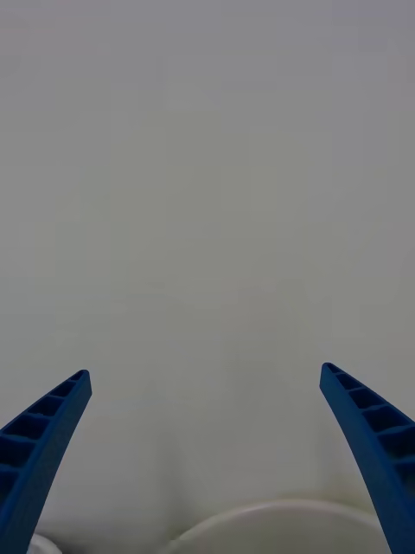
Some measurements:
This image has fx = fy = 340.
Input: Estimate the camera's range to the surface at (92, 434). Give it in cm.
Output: approx. 23.0 cm
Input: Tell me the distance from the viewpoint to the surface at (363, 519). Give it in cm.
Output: approx. 20.1 cm
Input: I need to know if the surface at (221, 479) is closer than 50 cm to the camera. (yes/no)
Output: yes
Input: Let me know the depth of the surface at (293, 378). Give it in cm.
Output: approx. 21.5 cm
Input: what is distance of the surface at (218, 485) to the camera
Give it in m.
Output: approx. 0.217 m
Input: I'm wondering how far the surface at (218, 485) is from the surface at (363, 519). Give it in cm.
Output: approx. 8.8 cm
